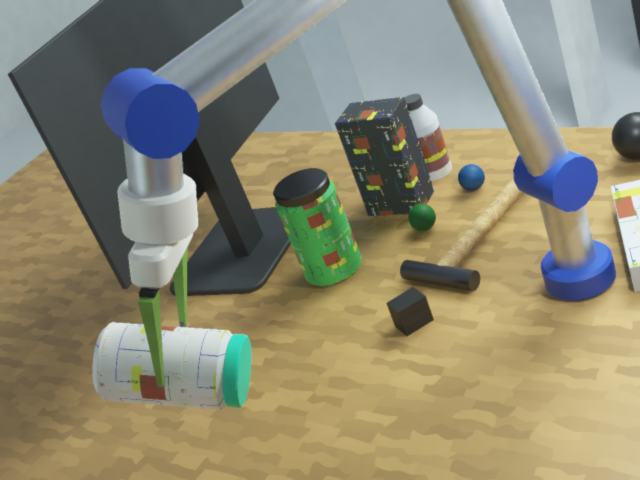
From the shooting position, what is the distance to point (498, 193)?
1463mm

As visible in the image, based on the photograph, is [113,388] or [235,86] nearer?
[113,388]

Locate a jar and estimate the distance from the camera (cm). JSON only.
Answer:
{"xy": [186, 364], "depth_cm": 96.4}

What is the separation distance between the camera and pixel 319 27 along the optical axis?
3.287 m

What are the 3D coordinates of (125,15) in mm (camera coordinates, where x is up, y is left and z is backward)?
(301, 261, -1348)

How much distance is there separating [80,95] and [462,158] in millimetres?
620

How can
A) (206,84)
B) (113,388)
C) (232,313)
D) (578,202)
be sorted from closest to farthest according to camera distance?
1. (206,84)
2. (113,388)
3. (578,202)
4. (232,313)

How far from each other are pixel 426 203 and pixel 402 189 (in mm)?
51

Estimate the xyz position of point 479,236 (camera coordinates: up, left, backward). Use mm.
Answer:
(5, -215, -1357)

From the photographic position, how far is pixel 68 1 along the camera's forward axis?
5.215 metres

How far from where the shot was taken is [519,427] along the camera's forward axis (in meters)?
1.061

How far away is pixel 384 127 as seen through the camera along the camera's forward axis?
4.660 ft

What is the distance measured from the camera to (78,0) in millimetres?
5269

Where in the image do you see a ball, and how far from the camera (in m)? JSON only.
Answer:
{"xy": [422, 217], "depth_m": 1.419}

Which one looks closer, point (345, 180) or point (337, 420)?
point (337, 420)

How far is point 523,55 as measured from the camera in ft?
3.457

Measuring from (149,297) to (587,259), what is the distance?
0.553m

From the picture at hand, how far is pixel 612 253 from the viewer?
125.6 centimetres

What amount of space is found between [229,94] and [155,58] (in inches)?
7.25
